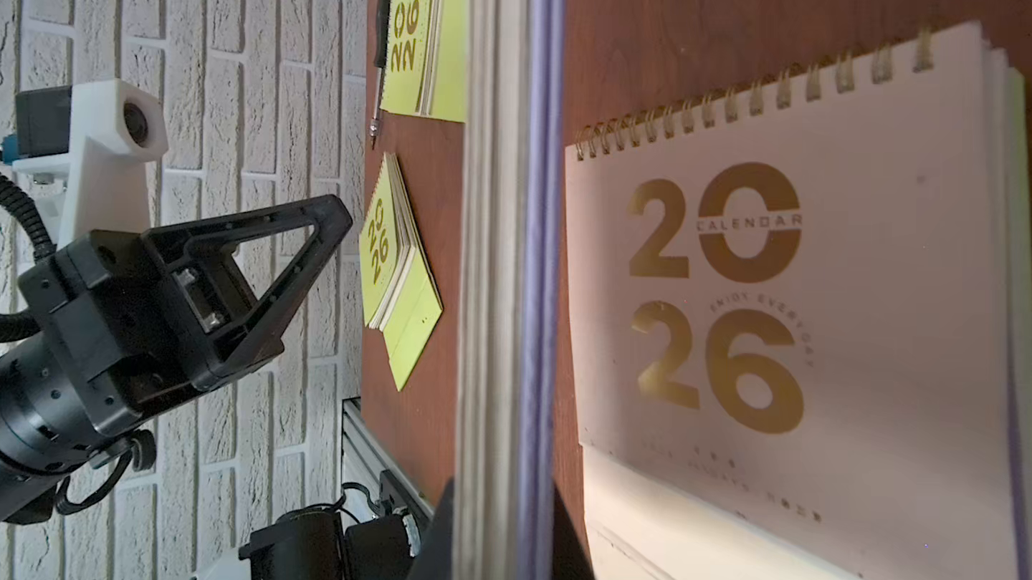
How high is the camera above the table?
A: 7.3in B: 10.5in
A
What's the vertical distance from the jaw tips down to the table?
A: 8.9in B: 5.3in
B
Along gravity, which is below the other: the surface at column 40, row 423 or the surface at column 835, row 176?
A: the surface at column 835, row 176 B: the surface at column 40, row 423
A
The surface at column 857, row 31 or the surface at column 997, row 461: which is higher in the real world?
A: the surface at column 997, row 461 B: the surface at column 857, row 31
A
